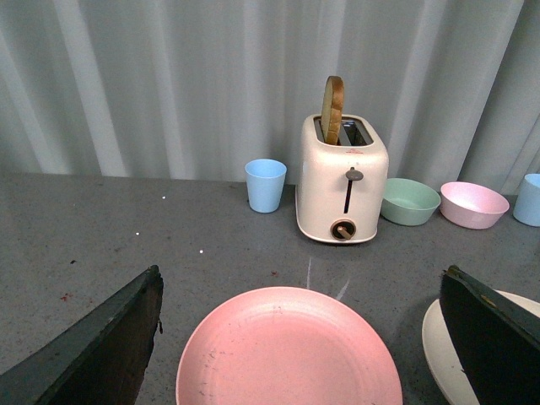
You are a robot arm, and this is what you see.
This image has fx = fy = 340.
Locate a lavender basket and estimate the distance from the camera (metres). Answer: I can't answer that: there isn't a lavender basket in the photo.
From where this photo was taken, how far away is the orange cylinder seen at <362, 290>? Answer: This photo doesn't show any orange cylinder.
